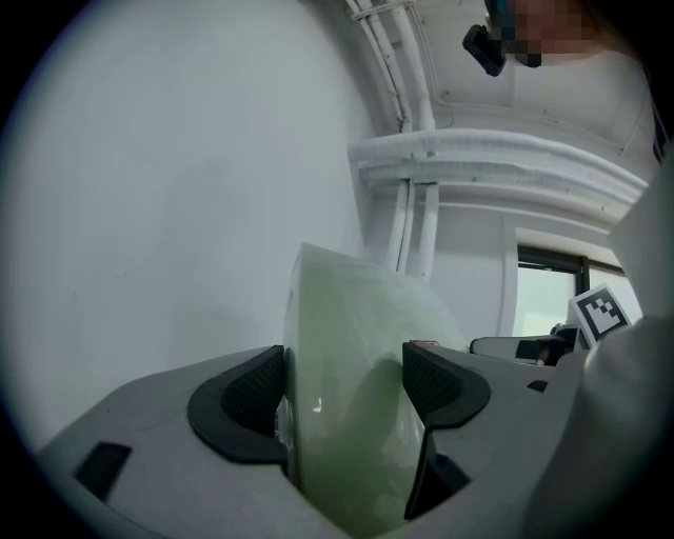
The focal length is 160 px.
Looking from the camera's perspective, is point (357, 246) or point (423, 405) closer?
point (423, 405)

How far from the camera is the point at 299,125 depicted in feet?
1.752

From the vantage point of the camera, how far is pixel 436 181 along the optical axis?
2.715ft

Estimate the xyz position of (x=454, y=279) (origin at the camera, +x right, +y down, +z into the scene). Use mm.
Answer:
(738, 66, 885)

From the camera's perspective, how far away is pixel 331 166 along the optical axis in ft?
2.492

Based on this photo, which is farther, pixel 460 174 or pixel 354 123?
pixel 354 123

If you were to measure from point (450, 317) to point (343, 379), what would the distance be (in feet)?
0.508

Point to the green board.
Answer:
(354,411)

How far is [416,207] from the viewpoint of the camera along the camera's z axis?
954 millimetres

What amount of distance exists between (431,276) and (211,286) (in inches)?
44.65

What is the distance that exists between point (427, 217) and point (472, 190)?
468 mm

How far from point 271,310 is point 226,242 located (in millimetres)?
305

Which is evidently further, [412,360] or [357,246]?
[357,246]

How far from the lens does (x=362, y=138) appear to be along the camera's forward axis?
977 millimetres

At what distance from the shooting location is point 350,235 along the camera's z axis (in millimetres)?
1025

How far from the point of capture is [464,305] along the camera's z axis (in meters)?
0.820

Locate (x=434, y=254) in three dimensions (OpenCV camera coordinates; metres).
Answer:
(0.643, -0.101, 0.974)

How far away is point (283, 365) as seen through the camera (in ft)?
0.288
